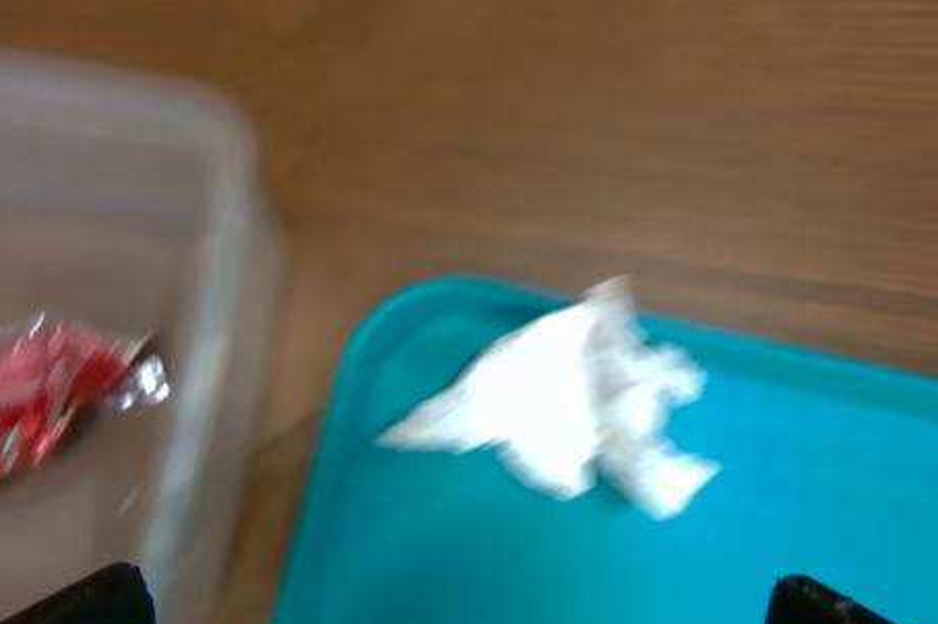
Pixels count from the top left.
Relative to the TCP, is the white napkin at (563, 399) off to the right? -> Yes
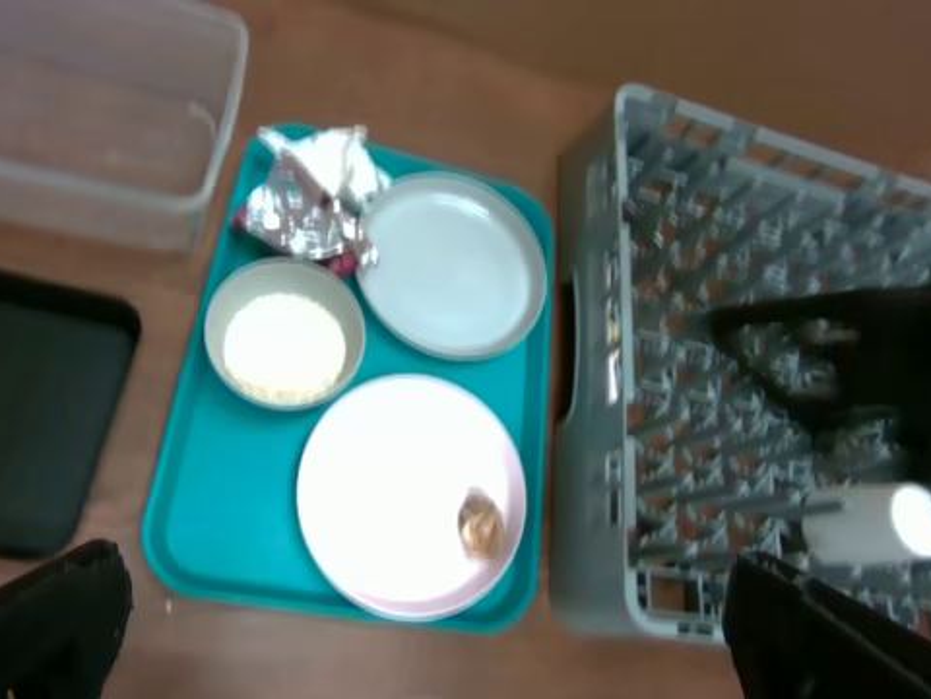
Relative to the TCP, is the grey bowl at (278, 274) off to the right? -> No
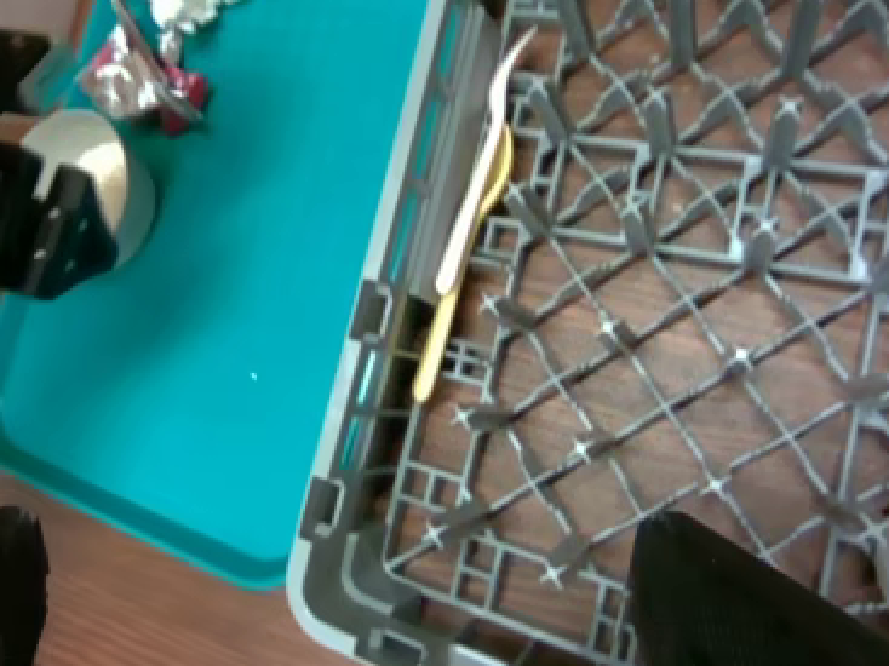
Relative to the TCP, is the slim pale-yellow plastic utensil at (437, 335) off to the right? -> Yes
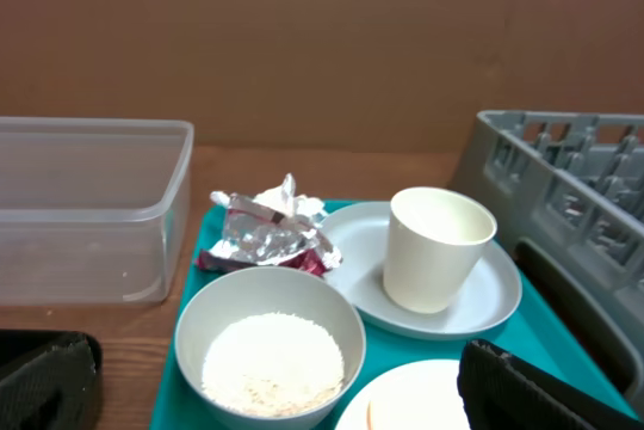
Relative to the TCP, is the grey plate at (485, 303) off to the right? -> Yes
